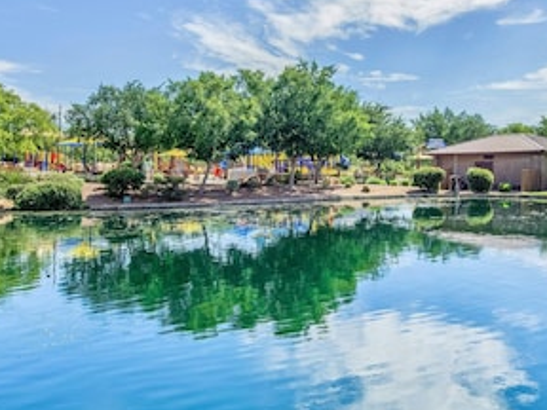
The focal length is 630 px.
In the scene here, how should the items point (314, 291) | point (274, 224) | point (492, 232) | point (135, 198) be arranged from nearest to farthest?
1. point (314, 291)
2. point (492, 232)
3. point (274, 224)
4. point (135, 198)

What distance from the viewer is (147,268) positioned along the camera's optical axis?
539 inches

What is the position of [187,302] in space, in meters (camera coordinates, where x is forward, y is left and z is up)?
(10.35, 1.34, -1.57)

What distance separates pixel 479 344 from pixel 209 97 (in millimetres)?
26405

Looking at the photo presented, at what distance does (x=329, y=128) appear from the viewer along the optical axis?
35.8m

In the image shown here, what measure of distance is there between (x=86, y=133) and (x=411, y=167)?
2519 cm

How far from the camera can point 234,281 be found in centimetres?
1205

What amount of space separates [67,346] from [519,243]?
39.7 ft

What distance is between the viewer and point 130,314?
9661 mm

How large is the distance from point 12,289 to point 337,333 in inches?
247

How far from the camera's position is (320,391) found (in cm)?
609

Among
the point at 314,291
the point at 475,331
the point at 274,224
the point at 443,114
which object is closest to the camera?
the point at 475,331

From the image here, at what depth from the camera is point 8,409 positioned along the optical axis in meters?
6.07

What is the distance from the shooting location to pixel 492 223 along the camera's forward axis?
21.8 m

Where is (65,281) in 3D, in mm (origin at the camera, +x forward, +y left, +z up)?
(12262, 3773, -1428)

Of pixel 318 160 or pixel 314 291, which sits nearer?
pixel 314 291

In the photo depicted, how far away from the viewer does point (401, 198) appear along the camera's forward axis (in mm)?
35264

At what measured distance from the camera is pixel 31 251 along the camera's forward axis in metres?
16.5

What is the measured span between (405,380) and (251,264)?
794 centimetres

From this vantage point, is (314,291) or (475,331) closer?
(475,331)

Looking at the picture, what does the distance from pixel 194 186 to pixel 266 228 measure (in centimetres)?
1569

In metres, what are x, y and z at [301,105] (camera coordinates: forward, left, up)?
(35.52, -1.64, 5.56)

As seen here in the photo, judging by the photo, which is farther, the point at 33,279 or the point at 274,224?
the point at 274,224
